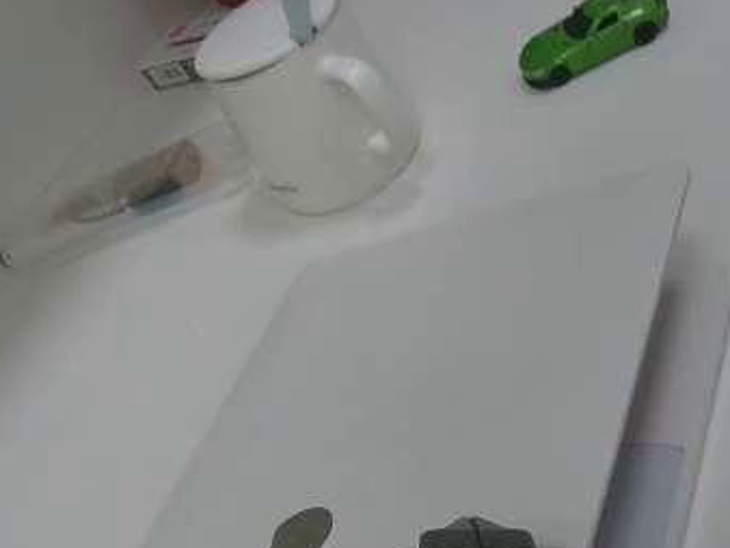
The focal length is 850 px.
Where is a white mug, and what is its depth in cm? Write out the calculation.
Location: (329, 130)
Opposite edges: (245, 3), (369, 195)
Span in pixels = sqrt((369 - 245)**2 + (195 - 3)**2) = 229 px
Physical span ~ 12.2 cm
Distance = focal length * physical span / span in pixels = 850 * 12.2 / 229 = 45.3 cm
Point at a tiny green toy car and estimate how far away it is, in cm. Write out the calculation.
Location: (623, 18)
Opposite edges: (578, 4), (606, 61)
Span in pixels = sqrt((606 - 578)**2 + (61 - 4)**2) = 64 px
Physical span ~ 3.5 cm
Distance = focal length * physical span / span in pixels = 850 * 3.5 / 64 = 46.5 cm
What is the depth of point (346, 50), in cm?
42.5
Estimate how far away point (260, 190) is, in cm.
52.4
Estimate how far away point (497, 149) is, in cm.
44.7
